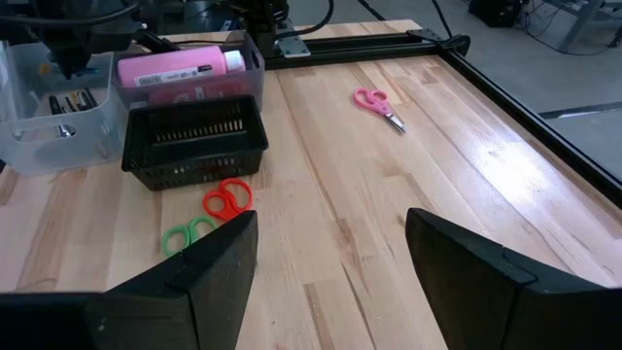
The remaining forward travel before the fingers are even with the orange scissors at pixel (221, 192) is 24 cm.
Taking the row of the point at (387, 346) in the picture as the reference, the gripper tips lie above it.
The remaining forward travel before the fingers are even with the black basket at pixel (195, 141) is 32 cm.
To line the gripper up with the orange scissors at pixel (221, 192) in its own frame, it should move 11 cm left and 10 cm down.
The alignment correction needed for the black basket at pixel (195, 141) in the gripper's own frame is 17 cm left and 6 cm down.
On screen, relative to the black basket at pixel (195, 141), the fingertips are lower.
